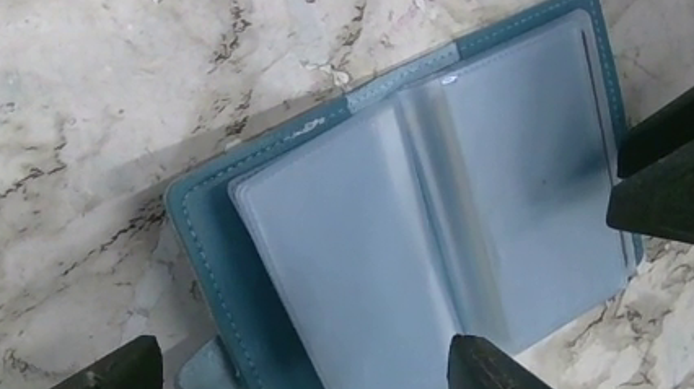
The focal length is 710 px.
Input: How far apart are the jaw tips and the card holder at pixel [391, 228] (cm)?
Output: 6.0
